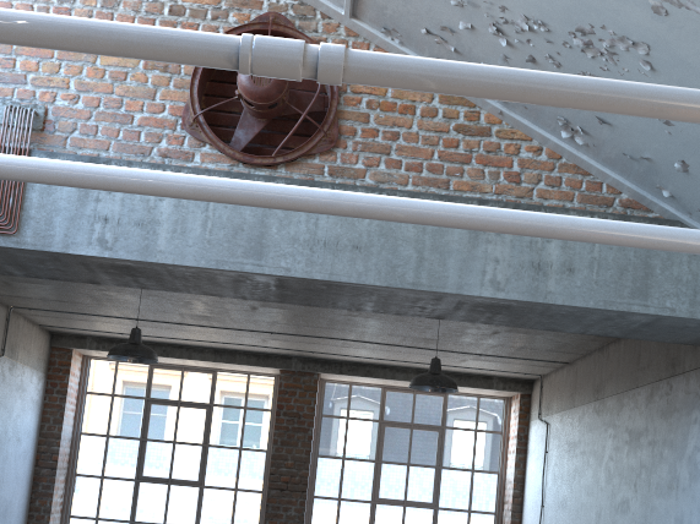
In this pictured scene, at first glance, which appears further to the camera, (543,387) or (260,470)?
(260,470)

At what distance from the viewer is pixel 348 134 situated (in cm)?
750

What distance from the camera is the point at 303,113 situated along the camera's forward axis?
733 cm

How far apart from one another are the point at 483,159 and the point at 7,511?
9.14m

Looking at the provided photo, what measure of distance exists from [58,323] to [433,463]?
5729 millimetres

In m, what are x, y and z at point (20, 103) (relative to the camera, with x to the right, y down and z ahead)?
(-2.20, -1.05, 7.44)

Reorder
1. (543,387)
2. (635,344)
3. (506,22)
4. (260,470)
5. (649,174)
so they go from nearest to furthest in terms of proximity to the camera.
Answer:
(506,22) < (649,174) < (635,344) < (543,387) < (260,470)

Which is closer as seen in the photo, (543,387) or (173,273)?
(173,273)

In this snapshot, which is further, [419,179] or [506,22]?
[419,179]

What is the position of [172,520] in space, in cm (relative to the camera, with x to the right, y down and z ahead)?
(-258, 376, 1566)

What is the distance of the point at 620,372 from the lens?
10.8 metres

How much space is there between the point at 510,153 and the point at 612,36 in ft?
5.82

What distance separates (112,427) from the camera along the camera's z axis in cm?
1591

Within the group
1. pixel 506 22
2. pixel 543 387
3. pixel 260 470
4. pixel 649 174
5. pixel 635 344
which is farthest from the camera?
pixel 260 470

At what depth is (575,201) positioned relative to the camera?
24.5 ft

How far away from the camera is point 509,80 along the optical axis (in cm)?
274

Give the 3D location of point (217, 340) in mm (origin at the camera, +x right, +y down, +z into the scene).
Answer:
(-1757, 1055, 14489)

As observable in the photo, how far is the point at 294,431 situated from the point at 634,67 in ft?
33.2

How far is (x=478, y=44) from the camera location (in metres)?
6.81

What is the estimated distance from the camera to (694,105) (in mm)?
2751

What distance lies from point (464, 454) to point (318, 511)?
7.60 ft

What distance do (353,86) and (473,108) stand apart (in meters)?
0.84

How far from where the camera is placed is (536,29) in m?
6.24
